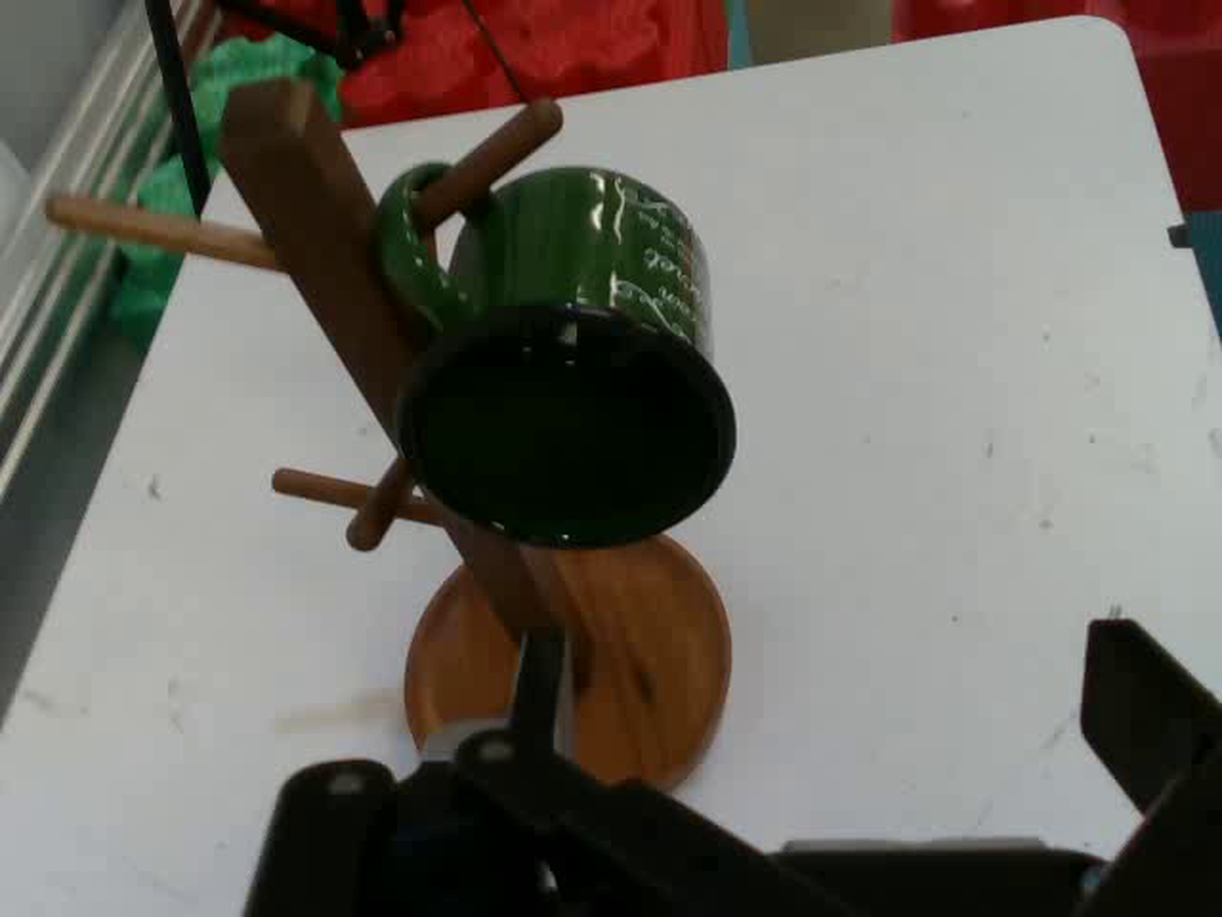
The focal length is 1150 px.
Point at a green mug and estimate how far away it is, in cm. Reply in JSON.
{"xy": [566, 415], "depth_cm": 32.3}
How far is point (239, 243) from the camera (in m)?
0.30
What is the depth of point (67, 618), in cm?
61.0
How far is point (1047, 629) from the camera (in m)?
0.48
